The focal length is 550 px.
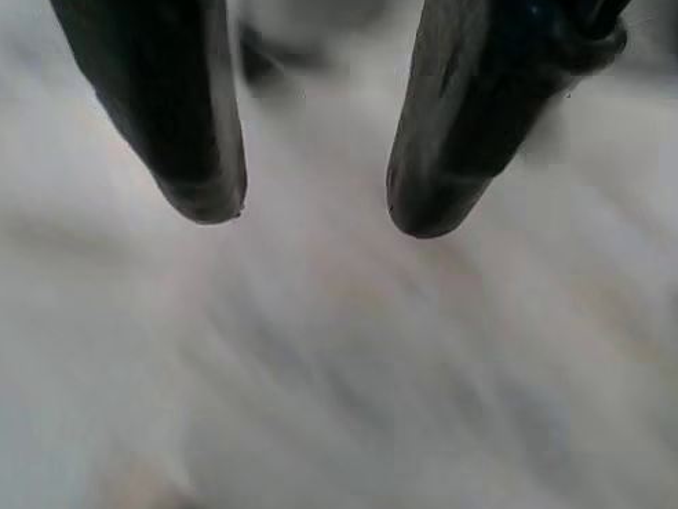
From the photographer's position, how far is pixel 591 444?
68.8 centimetres

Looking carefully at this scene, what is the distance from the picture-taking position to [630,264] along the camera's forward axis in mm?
705

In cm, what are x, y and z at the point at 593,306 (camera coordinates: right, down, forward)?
(31.3, 6.5, 69.5)

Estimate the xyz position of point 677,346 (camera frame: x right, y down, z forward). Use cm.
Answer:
(42.7, 11.7, 71.5)

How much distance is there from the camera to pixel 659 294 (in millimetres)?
712

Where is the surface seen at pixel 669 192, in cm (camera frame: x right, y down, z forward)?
(41.6, -7.8, 71.5)

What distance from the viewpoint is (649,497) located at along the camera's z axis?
2.290 ft

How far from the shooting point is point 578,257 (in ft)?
2.270

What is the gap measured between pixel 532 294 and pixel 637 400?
19.4 cm

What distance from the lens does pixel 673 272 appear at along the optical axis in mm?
716

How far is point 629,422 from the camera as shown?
2.291 ft

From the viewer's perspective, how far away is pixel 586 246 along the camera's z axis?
2.277ft

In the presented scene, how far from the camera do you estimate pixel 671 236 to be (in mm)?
716

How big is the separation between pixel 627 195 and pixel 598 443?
310 mm
